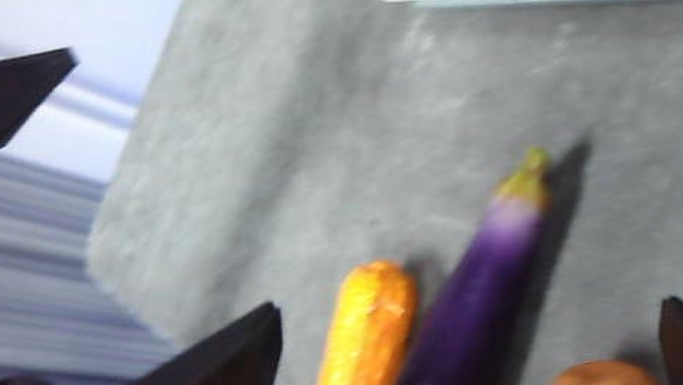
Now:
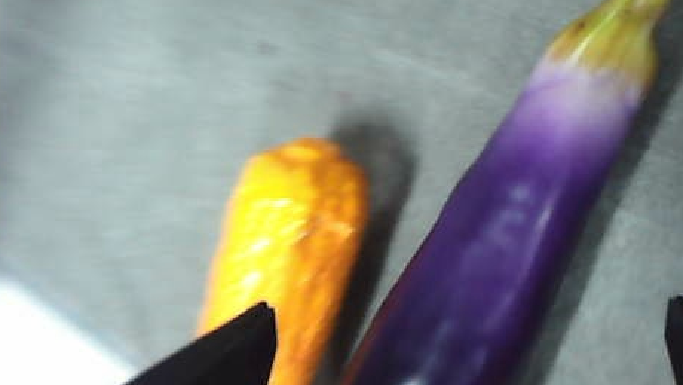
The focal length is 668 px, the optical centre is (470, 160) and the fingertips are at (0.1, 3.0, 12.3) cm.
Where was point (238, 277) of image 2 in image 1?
[337, 342]
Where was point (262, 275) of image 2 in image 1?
[348, 338]
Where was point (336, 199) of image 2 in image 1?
[392, 290]
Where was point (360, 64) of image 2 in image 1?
[419, 224]
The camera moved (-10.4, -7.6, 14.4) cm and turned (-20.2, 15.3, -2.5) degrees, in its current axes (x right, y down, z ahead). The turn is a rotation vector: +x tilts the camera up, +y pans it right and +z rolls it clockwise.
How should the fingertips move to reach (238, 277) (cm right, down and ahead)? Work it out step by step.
In image 1: (337, 342)
Lens distortion: small
With the camera's turn undone = (337, 342) rotated by (20.2, -15.3, 2.5) degrees = (139, 96)
Disparity in y = 96 - 277 = -181 px
Pixels from centre = 96 - 160 = -64 px
Depth = (focal length · move down - pixels from centre · move ahead) / disparity = (668 · (-7.6) - (-64) · 14.4) / (-181) = (-5076.8 - (-921.6)) / (-181) = -4155.2 / (-181) = 23.0 cm
Right of the camera = (x - centre x) · depth / focal length = (238 - 470) · 23.0 / 668 = -8.0 cm
Down from the camera = (y - centre y) · depth / focal length = (277 - 160) · 23.0 / 668 = 4.0 cm
From the fingertips = (right, down, depth) - fingertips = (-8.0, 4.0, 23.0) - (0.1, 3.0, 12.3) = (-8.1, 1.0, 10.7) cm
Between the fingers? no
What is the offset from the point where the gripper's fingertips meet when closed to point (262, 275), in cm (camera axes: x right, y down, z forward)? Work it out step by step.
In image 1: (348, 338)
Lens distortion: small
With the camera's turn undone = (348, 338) rotated by (20.2, -15.3, 2.5) degrees = (151, 92)
Disparity in y = 92 - 275 = -183 px
Pixels from centre = 92 - 160 = -68 px
Depth = (focal length · move down - pixels from centre · move ahead) / disparity = (668 · (-7.6) - (-68) · 14.4) / (-183) = (-5076.8 - (-979.2)) / (-183) = -4097.6 / (-183) = 22.4 cm
Right of the camera = (x - centre x) · depth / focal length = (262 - 470) · 22.4 / 668 = -7.0 cm
Down from the camera = (y - centre y) · depth / focal length = (275 - 160) · 22.4 / 668 = 3.9 cm
From the fingertips = (right, down, depth) - fingertips = (-7.0, 3.9, 22.4) - (0.1, 3.0, 12.3) = (-7.1, 0.9, 10.1) cm
Between the fingers? no
